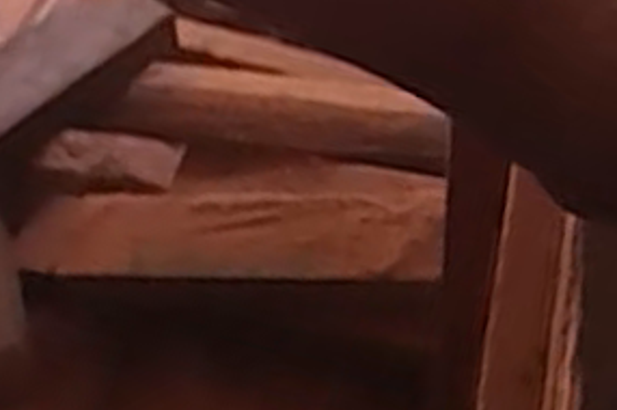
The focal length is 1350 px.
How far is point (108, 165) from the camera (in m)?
1.667
